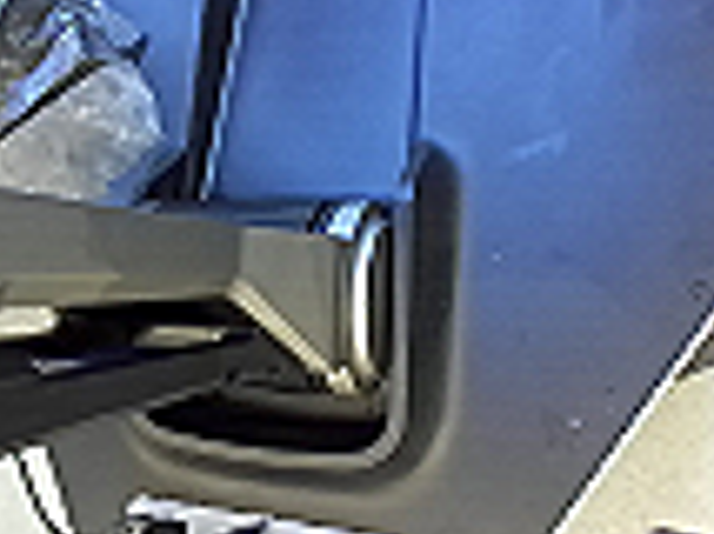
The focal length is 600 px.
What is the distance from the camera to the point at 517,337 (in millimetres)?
371

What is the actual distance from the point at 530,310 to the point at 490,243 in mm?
49

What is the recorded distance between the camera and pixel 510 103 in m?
0.396

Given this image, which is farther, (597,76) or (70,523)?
(70,523)

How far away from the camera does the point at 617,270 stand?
361 mm

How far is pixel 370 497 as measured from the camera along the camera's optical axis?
0.389m

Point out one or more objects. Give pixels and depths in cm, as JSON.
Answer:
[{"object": "jointed bar", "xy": [30, 263], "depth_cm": 16.6}]

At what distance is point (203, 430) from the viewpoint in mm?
435

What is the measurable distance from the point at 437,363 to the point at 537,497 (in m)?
0.099

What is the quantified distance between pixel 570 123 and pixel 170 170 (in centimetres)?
31.4

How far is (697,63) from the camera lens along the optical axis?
0.363 m

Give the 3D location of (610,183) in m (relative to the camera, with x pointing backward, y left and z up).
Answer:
(-0.369, -0.158, 0.052)

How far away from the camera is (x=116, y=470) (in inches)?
18.92

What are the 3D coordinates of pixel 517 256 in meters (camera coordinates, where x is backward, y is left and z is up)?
(-0.377, -0.101, 0.006)

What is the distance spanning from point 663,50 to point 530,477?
0.278 m

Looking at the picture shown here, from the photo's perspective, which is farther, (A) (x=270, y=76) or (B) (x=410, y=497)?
(A) (x=270, y=76)

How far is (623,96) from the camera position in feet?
1.228
